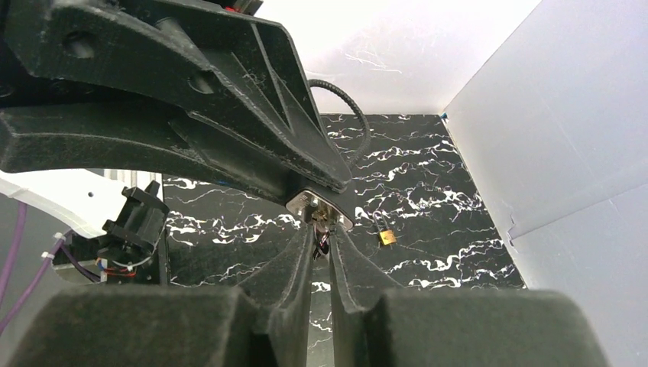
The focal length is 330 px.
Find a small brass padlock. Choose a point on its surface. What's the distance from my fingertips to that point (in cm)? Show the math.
Where the fingertips would meet: pixel (320, 229), depth ≈ 14.9 cm
Small brass padlock: pixel (387, 238), depth ≈ 65.9 cm
Ahead = object depth − fingertip depth = 65.9 − 14.9 = 51.0 cm
Right of the fingertips ≈ 12.8 cm
Down from the fingertips ≈ 8.4 cm
Straight-line distance = √(ahead² + right² + down²) = √(51.0² + 12.8² + 8.4²) = 53.2 cm
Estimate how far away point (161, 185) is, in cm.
57.6
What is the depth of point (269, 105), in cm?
13.6
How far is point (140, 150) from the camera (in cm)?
11.9
